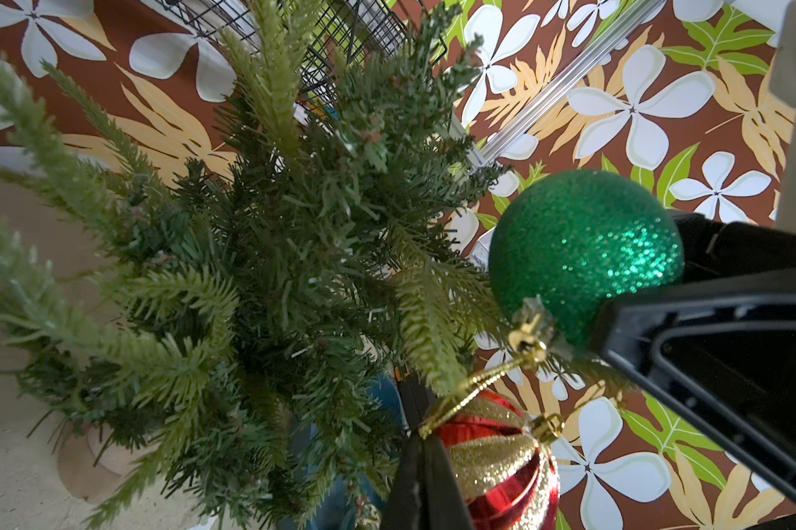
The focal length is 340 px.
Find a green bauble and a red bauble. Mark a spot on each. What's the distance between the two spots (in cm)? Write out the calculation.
Green bauble: pixel (586, 241), depth ≈ 9.0 cm
Red bauble: pixel (506, 471), depth ≈ 13.6 cm
Gap in the image plane ≈ 8.4 cm
Depth gap = 13.6 − 9.0 = 4.6 cm
Straight-line distance = √(gap in the image plane² + depth gap²) = √(8.4² + 4.6²) = 9.6 cm
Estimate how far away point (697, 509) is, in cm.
60.7
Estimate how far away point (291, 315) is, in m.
0.152
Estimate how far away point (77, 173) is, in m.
0.113
